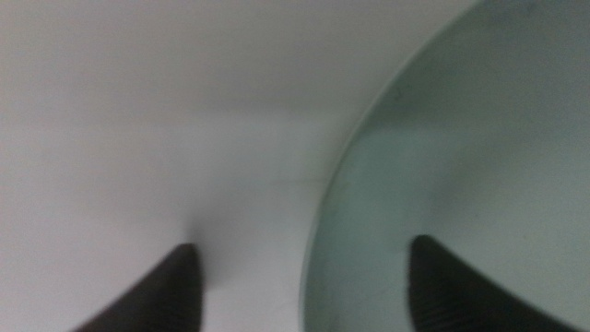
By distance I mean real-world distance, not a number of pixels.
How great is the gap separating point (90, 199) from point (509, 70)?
4.99 inches

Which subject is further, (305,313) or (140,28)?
(305,313)

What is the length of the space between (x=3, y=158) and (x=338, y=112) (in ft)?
0.297

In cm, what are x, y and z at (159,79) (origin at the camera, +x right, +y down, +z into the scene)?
(-3.7, -2.4, 11.2)

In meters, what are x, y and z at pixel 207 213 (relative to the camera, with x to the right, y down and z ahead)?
(-0.027, 0.013, 0.121)

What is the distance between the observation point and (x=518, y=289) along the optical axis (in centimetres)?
14.2

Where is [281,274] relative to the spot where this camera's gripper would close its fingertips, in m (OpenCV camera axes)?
(-0.009, 0.004, 0.010)

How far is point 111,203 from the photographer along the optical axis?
0.382ft

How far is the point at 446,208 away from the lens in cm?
13.2

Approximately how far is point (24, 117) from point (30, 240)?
1.33 inches

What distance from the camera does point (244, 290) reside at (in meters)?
0.128

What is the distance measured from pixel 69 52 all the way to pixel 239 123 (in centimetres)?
4.6

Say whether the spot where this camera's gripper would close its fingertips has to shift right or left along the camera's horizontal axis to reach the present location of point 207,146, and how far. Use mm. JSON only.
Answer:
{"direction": "left", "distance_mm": 30}

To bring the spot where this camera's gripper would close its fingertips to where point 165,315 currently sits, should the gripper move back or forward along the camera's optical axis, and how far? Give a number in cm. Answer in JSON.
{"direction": "back", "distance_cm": 3.0}

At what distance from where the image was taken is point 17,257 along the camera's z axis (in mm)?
115

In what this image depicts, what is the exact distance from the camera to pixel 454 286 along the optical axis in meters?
0.089

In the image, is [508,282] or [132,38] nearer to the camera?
[132,38]

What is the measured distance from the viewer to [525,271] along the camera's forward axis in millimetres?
142

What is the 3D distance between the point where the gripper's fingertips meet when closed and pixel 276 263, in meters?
0.014

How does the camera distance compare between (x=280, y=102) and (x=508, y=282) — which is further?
(x=508, y=282)

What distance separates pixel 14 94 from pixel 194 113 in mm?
45

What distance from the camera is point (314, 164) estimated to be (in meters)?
0.122

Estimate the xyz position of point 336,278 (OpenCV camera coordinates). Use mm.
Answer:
(12, 34, 131)

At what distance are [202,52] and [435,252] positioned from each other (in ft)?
0.262

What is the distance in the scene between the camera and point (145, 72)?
111 mm
